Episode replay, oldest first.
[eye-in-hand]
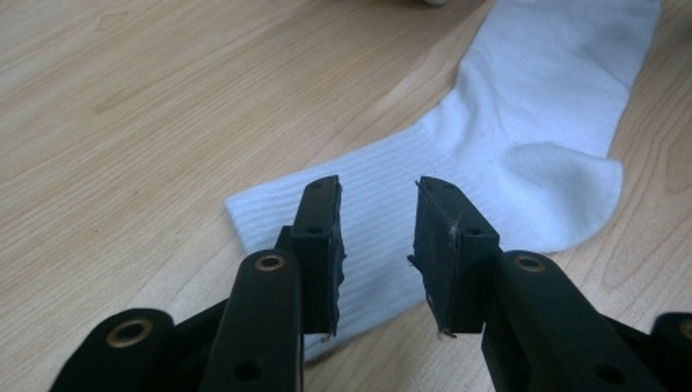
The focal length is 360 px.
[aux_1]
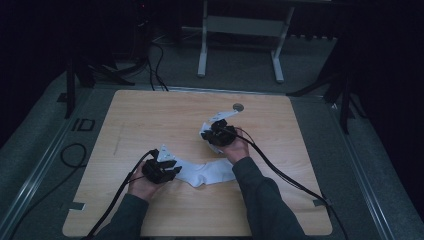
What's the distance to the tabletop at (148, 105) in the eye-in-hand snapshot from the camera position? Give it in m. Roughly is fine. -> It's roughly 0.18 metres from the lens.
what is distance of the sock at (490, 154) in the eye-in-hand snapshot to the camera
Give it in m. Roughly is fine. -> Approximately 0.16 metres.
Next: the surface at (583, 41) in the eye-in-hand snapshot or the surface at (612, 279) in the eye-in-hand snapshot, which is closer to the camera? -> The surface at (612, 279) in the eye-in-hand snapshot is closer.
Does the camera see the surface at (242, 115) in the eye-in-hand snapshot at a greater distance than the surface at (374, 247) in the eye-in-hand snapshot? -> Yes
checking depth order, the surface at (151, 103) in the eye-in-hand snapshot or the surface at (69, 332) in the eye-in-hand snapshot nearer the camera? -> The nearer one is the surface at (69, 332) in the eye-in-hand snapshot.
